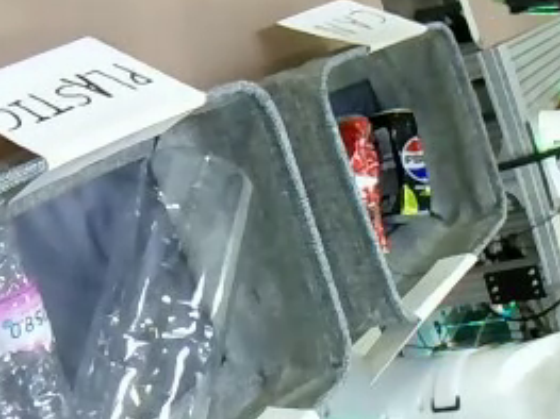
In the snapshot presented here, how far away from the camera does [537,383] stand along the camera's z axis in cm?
74.2

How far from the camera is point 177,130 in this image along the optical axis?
52.8cm

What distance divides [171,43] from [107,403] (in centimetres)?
28.5

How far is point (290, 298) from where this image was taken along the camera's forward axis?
560 mm

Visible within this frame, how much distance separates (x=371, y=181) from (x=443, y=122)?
0.462 ft

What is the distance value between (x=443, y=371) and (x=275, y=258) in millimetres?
342

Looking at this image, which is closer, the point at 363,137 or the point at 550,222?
the point at 363,137

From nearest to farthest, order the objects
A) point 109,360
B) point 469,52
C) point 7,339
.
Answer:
1. point 7,339
2. point 109,360
3. point 469,52

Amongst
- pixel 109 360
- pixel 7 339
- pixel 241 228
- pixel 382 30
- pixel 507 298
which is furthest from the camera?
pixel 507 298

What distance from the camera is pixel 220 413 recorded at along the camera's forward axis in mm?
546

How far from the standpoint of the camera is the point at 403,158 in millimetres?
776

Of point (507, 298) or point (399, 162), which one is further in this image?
point (507, 298)

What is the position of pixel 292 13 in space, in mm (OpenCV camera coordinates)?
(12, -194, 748)

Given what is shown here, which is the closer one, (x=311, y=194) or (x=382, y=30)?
(x=311, y=194)

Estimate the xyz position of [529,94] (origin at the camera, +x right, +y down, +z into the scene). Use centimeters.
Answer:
(61.7, -29.8, 185.5)

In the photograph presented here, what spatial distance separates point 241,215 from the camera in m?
0.555

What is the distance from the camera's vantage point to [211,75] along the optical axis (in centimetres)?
63.4

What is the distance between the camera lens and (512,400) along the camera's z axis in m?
0.755

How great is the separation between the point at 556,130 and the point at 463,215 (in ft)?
3.488

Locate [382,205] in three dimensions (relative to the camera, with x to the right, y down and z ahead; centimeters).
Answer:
(10.2, -0.5, 76.9)

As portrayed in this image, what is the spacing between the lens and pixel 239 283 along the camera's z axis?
576 millimetres

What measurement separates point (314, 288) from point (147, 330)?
0.122 m

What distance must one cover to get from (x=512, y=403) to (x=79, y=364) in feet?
1.564
